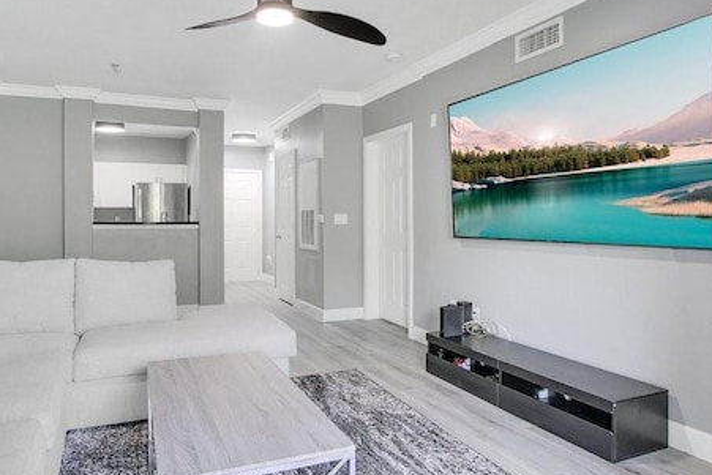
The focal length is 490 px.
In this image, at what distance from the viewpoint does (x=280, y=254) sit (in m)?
7.28

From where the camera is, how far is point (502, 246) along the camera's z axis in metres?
3.79

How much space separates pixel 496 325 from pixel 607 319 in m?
0.94

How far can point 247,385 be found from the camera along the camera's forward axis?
7.30 feet

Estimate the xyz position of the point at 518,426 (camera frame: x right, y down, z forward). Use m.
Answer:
(0.92, 1.08, 2.91)

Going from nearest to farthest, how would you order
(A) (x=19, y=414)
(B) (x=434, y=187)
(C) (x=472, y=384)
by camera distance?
(A) (x=19, y=414)
(C) (x=472, y=384)
(B) (x=434, y=187)

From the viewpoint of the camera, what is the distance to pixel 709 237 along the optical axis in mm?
2452

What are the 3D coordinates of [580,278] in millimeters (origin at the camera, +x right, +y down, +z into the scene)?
(1389, 252, 3182)

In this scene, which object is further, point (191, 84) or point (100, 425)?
point (191, 84)

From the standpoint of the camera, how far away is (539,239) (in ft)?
11.1

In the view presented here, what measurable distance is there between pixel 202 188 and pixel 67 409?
3488 mm

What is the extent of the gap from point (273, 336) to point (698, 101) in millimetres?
2605

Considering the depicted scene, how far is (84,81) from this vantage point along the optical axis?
4.93 metres

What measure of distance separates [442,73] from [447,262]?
5.47ft

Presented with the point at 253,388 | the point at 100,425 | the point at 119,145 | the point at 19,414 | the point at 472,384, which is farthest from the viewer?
the point at 119,145

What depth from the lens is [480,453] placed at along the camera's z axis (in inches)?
101

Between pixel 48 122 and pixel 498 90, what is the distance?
4.69 m

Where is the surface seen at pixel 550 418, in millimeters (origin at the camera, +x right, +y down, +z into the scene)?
(1062, 997, 2821)

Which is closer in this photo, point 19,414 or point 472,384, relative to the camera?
point 19,414

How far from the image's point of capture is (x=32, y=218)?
17.0ft

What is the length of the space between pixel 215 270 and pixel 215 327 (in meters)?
2.87

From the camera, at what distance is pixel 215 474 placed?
57.7 inches

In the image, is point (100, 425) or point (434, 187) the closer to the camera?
point (100, 425)
